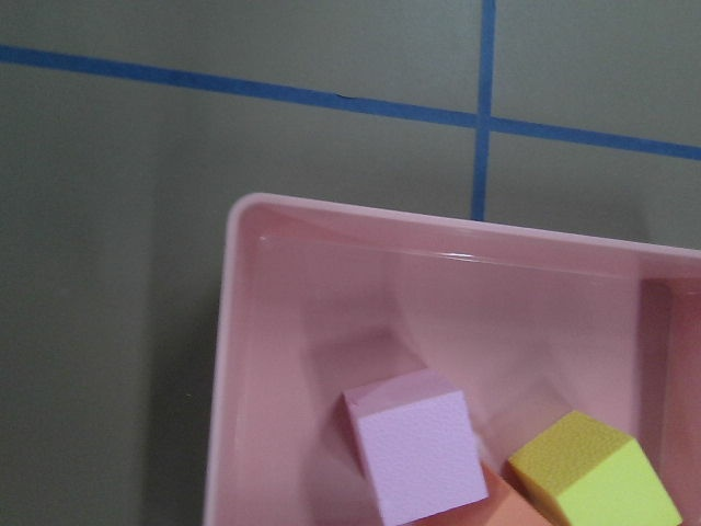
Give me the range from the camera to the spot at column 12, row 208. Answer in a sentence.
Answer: The distance from the camera to the spot at column 12, row 208 is 308 millimetres.
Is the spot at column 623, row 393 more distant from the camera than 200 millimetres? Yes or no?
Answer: Yes
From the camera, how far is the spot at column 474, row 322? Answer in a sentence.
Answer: Looking through the camera, the spot at column 474, row 322 is about 348 millimetres away.
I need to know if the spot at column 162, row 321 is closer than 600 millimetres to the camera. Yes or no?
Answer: Yes
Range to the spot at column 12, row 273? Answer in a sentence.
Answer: The distance between the lens and the spot at column 12, row 273 is 308 millimetres.
